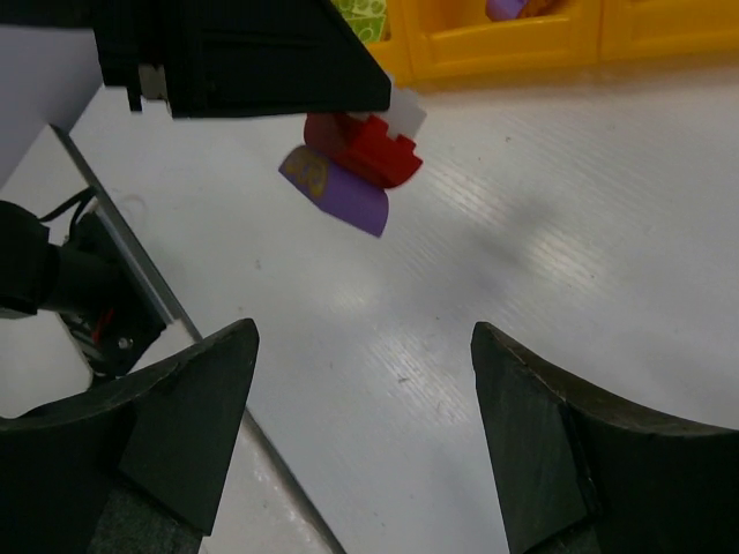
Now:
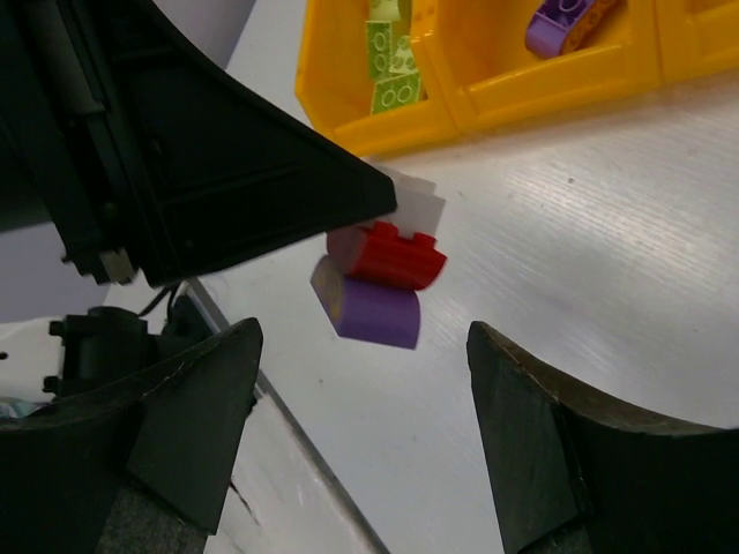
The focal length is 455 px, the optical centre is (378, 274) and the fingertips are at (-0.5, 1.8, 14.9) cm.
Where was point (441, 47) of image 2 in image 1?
out of view
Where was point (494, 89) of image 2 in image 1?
[454, 40]
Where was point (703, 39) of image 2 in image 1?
[636, 25]
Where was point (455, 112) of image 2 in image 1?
[414, 57]
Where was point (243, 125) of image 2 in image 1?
out of view
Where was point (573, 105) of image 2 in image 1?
[518, 72]
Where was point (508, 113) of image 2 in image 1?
[462, 65]
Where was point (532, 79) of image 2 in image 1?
[489, 36]
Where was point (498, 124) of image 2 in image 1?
[449, 76]
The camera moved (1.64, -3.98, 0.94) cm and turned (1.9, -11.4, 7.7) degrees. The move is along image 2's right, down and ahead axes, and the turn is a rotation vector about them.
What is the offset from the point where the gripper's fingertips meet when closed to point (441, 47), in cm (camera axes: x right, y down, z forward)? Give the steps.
In image 1: out of view, so can't triangulate
Estimated depth ≈ 27.4 cm
Right of the camera = (x - centre x) · depth / focal length = (441 - 378) · 27.4 / 455 = 3.8 cm
Down from the camera = (y - centre y) · depth / focal length = (47 - 274) · 27.4 / 455 = -13.7 cm
From the fingertips = (right, down, depth) - fingertips = (3.8, -13.7, 27.4) - (-0.5, 1.8, 14.9) = (4.3, -15.5, 12.5) cm
If I closed now, would that point be between the fingertips? no
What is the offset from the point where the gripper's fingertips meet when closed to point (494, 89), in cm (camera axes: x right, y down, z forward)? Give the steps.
In image 1: (454, 40)
Lens distortion: small
With the camera's turn undone = (454, 40) rotated by (-1.9, 11.4, -7.7) degrees = (516, 34)
Parallax in y = 34 - 89 = -55 px
Pixels from centre = 34 - 274 = -240 px
Depth = (focal length · move down - pixels from centre · move ahead) / parallax = (455 · (-3.98) - (-240) · 0.94) / (-55) = (-1810.9 - (-225.6)) / (-55) = -1585.3 / (-55) = 28.8 cm
Right of the camera ≈ 7.4 cm
Down from the camera ≈ -11.8 cm
From the fingertips = (right, down, depth) - fingertips = (7.4, -11.8, 28.8) - (-0.5, 1.8, 14.9) = (7.9, -13.6, 13.9) cm
If I closed now, would that point be between the fingertips? no
